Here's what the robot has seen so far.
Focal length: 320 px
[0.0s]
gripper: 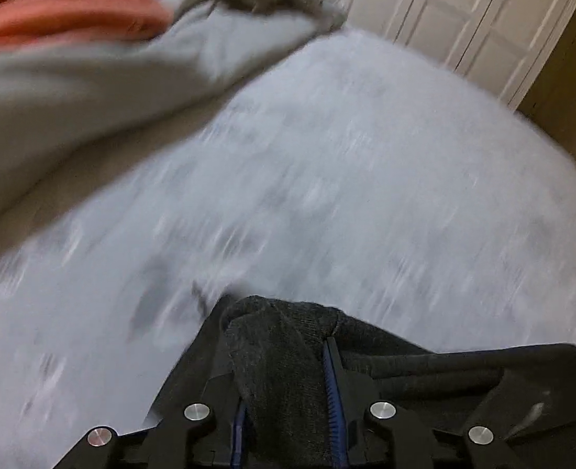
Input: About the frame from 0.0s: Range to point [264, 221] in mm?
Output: Close to 325 mm.
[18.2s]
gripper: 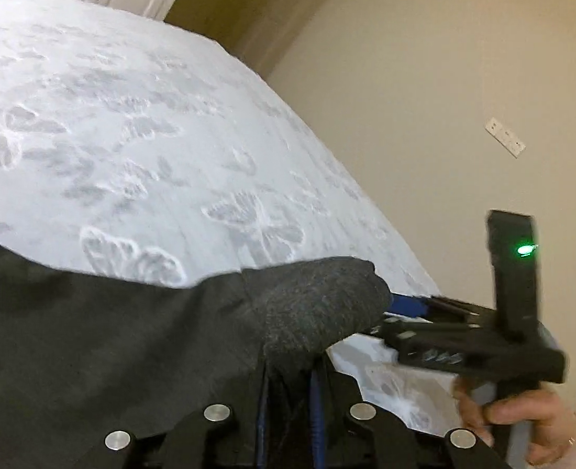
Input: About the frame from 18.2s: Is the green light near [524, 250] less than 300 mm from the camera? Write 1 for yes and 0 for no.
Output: 1
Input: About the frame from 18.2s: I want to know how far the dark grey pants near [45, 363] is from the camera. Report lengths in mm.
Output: 140 mm.
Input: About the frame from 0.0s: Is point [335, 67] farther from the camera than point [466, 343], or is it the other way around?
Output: Point [335, 67] lies farther out.
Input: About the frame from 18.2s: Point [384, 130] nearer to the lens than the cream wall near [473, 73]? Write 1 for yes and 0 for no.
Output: 0
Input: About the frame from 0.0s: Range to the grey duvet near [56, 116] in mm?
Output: Roughly 253 mm from the viewpoint.
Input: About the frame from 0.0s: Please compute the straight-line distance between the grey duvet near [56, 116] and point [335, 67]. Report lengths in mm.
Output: About 623 mm apart.
